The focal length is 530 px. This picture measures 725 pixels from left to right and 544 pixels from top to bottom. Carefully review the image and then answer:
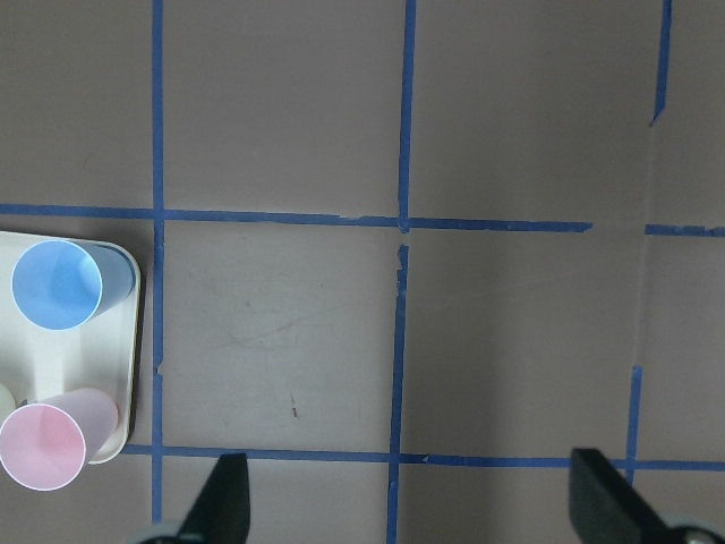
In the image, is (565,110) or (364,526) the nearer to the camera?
(565,110)

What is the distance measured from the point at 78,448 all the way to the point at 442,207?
16.18 inches

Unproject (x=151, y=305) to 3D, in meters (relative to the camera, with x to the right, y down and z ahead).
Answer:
(-0.212, 0.031, 0.521)

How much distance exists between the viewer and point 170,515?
1.777ft

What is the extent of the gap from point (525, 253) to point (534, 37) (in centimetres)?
20.5

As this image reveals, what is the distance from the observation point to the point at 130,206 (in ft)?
1.680

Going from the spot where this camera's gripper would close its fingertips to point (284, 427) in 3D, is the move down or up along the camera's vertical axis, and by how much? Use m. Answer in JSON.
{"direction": "down", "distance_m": 0.098}

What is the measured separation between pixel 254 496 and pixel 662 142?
0.538 metres

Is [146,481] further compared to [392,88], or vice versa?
[146,481]

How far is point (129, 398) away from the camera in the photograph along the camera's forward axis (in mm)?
523

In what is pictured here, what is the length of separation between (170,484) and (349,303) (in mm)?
263

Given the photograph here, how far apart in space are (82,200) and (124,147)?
6.6 cm

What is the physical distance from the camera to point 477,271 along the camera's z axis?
1.701 feet

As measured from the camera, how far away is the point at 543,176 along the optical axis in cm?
51.0

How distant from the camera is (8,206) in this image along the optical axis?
51.2cm

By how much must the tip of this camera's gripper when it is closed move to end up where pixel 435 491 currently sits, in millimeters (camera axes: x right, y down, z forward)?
(59, 165, 379)

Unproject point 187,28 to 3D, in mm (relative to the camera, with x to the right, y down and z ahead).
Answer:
(-169, -232, 497)

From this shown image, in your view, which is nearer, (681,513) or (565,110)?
(565,110)

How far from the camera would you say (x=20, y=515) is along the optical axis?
1.773 feet

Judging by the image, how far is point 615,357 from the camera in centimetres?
52.7

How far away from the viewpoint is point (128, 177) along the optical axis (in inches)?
20.06

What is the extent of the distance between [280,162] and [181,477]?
1.099 feet

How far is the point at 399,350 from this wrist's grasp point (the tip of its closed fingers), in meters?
0.367

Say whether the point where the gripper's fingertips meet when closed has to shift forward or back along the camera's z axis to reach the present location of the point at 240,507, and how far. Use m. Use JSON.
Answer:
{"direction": "back", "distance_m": 0.023}

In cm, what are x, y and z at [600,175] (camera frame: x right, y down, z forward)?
(22.9, -9.6, 51.0)
